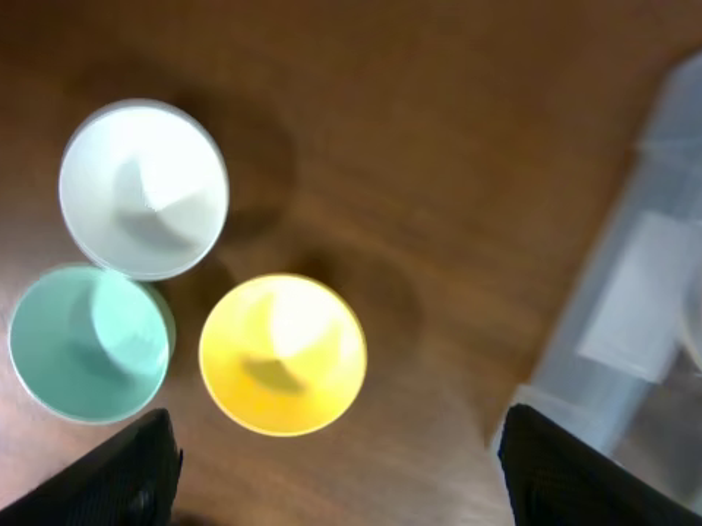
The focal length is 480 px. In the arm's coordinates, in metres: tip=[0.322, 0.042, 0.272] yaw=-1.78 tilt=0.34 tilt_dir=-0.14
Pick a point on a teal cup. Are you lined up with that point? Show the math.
Teal cup: pixel (91, 329)
Where the gripper would land: (352, 265)
Offset right in the image ≈ -0.217 m
Offset up in the image ≈ -0.055 m
Image right, in the arm's axes = (cos(yaw), sin(yaw)) = (cos(-1.78), sin(-1.78)) = (-0.208, -0.978)
Image up, in the arm's axes = (-sin(yaw), cos(yaw)) = (0.978, -0.208)
Move = offset right · image right + offset up · image up = -0.217 · (-0.208, -0.978) + (-0.055) · (0.978, -0.208) = (-0.009, 0.224) m
New position = tip + move = (0.322, 0.042) + (-0.009, 0.224) = (0.313, 0.266) m
Distance to move = √((-0.009)² + 0.224²) = 0.224 m
Lined up (within 0.02 m)? 0.224 ≥ 0.02, so no
